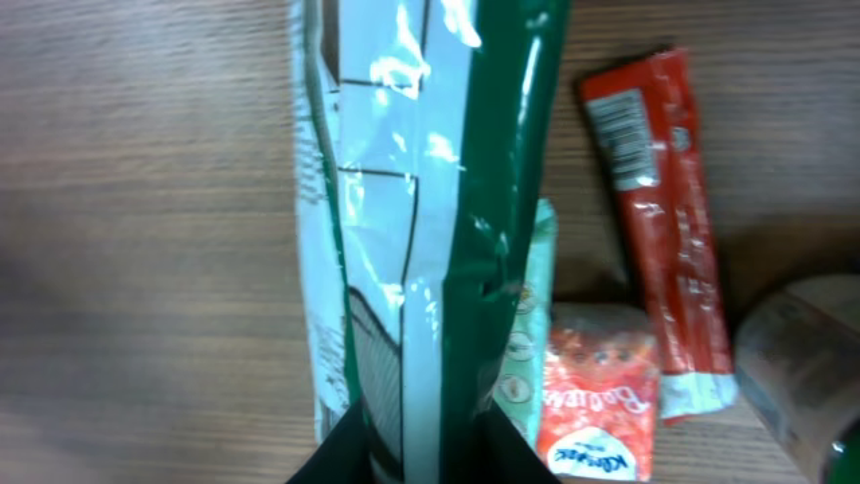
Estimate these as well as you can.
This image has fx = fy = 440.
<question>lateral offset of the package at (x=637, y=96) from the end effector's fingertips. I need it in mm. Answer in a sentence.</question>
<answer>For the fingers to line up with the package at (x=637, y=96), the hand should shift 68 millimeters to the right.</answer>
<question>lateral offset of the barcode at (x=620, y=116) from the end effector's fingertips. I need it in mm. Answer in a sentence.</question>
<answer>For the fingers to line up with the barcode at (x=620, y=116), the hand should shift 64 millimeters to the right.</answer>
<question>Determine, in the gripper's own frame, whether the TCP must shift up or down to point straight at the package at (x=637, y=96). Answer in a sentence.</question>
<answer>In gripper coordinates, the vertical direction toward the package at (x=637, y=96) is up.</answer>
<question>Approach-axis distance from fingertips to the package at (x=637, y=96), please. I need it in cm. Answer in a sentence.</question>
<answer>For the fingertips to be even with the package at (x=637, y=96), the arm must advance 7.6 centimeters.</answer>
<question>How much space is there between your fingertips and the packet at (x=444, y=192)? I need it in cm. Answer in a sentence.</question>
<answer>The gap between the jaw tips and the packet at (x=444, y=192) is about 5.3 centimeters.</answer>
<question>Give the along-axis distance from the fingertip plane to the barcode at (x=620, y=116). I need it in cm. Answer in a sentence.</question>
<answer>The fingertips would draw level with the barcode at (x=620, y=116) after a forward move of 7.6 centimeters.</answer>
